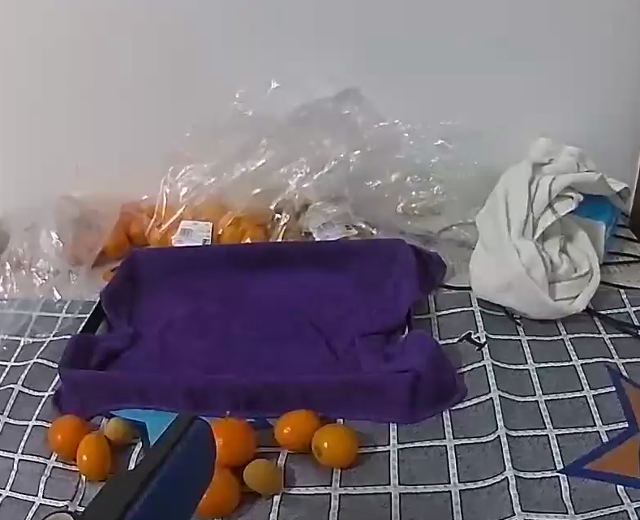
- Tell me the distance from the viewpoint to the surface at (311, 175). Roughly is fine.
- 63cm
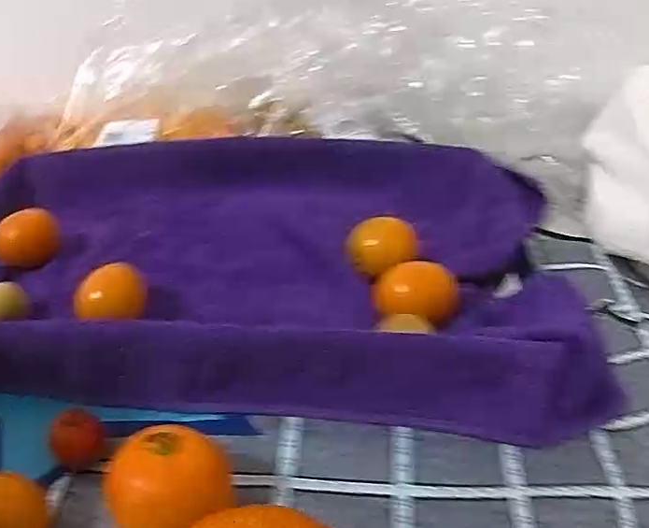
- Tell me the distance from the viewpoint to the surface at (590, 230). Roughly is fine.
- 34cm
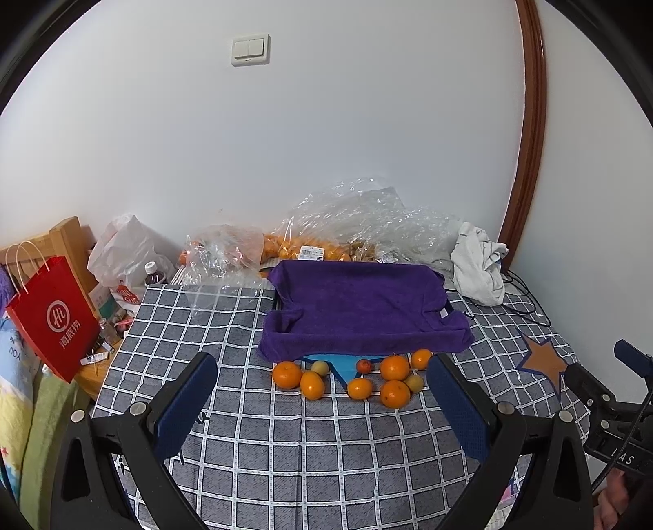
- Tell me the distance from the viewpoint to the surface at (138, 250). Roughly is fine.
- 50cm
